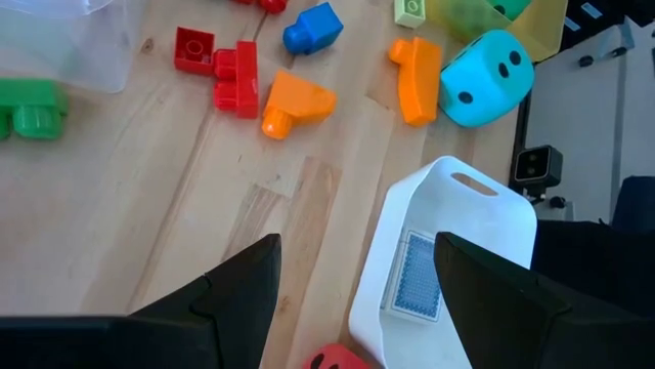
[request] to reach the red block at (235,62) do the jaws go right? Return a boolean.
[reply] False
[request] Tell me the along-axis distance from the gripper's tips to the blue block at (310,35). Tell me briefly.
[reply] Estimated 0.266 metres.
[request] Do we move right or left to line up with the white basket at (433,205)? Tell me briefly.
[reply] Right, as far as I can tell.
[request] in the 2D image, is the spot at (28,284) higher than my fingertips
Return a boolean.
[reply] False.
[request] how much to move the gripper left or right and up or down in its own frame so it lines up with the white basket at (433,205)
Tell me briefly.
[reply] Move the gripper 0.105 metres right and 0.090 metres down.
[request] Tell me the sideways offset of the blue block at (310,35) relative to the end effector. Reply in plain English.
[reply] 0.031 metres left to line up with the blue block at (310,35).
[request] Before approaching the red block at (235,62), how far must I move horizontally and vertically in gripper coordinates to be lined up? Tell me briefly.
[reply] Move the gripper 0.096 metres left and 0.060 metres up.
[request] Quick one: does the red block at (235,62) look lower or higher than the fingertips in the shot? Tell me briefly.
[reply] The red block at (235,62) is higher in the shot.
